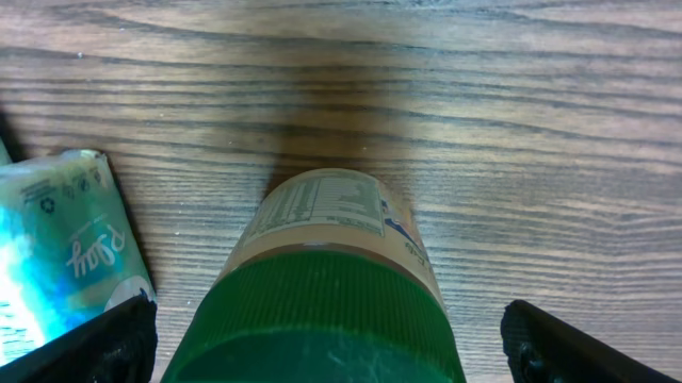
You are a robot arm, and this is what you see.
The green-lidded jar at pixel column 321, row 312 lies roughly 0.037 m from the fingertips.
